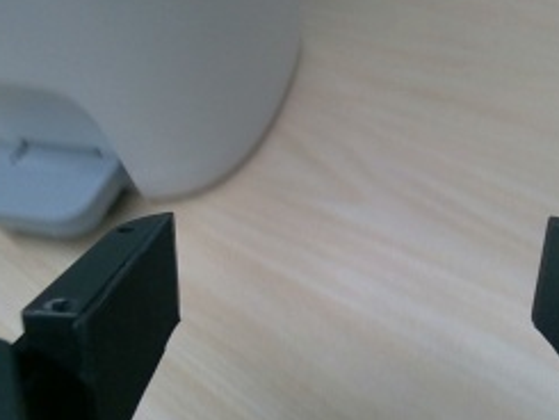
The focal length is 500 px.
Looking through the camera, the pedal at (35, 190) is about 21.3 cm away.
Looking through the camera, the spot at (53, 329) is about 6.5 cm away.
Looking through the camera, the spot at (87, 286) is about 7.2 cm away.
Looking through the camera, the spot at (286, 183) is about 23.8 cm away.
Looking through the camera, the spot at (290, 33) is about 26.3 cm away.
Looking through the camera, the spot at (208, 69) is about 20.1 cm away.
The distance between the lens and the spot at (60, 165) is 22.3 cm.
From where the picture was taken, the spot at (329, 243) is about 21.6 cm away.
